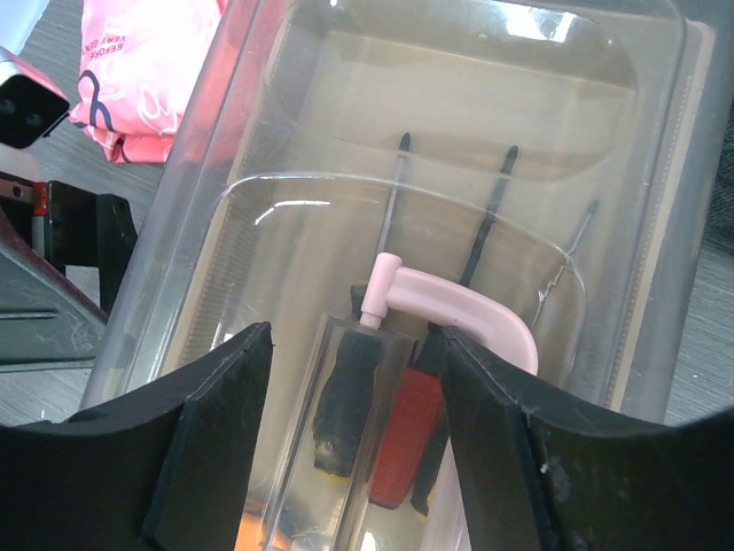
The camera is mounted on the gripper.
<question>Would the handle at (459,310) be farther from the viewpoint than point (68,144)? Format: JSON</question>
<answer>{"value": false}</answer>
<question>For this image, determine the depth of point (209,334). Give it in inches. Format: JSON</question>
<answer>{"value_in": 7.7}</answer>
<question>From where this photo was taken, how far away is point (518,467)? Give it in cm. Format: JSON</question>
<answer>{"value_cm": 7.6}</answer>
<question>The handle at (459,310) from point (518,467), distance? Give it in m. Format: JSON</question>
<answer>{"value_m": 0.078}</answer>
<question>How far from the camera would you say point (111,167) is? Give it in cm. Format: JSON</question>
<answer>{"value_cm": 41.3}</answer>
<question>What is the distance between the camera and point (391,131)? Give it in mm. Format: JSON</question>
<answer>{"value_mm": 222}</answer>
